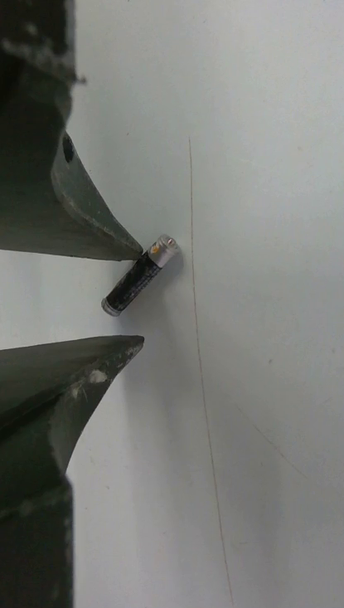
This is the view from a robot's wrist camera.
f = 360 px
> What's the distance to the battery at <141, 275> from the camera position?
~145 millimeters
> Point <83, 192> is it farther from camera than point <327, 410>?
nope
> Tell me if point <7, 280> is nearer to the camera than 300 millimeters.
yep
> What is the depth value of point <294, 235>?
~121 millimeters
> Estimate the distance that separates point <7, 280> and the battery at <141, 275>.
~94 millimeters
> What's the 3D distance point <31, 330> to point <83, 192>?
~129 millimeters
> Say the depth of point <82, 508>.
~186 millimeters
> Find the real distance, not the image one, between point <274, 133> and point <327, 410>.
~97 millimeters
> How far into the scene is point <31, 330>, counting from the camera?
~192 millimeters
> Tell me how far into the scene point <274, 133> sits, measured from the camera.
~121 millimeters
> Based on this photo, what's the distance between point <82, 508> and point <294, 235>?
~169 millimeters
